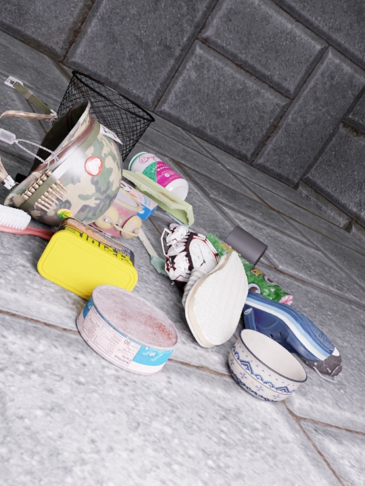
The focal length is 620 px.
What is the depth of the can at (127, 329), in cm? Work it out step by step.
Endpoints: (84, 306), (169, 356)
Actual size ≈ 12.7 cm
Size in the image = √((169 - 84)² + (356 - 306)²) = 99 px
Distance from the camera = focal length · actual size / size in the image = 620 · 12.7 / 99 = 79.5 cm
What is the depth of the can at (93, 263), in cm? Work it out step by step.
Endpoints: (48, 241), (133, 288)
Actual size ≈ 13.9 cm
Size in the image = √((133 - 48)² + (288 - 241)²) = 97 px
Distance from the camera = focal length · actual size / size in the image = 620 · 13.9 / 97 = 88.8 cm
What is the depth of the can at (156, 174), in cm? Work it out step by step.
Endpoints: (132, 157), (188, 189)
Actual size ≈ 16.8 cm
Size in the image = √((188 - 132)² + (189 - 157)²) = 64 px
Distance from the camera = focal length · actual size / size in the image = 620 · 16.8 / 64 = 162.8 cm
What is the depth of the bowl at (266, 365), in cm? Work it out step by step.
Endpoints: (235, 339), (297, 388)
Actual size ≈ 11.4 cm
Size in the image = √((297 - 235)² + (388 - 339)²) = 79 px
Distance from the camera = focal length · actual size / size in the image = 620 · 11.4 / 79 = 89.5 cm
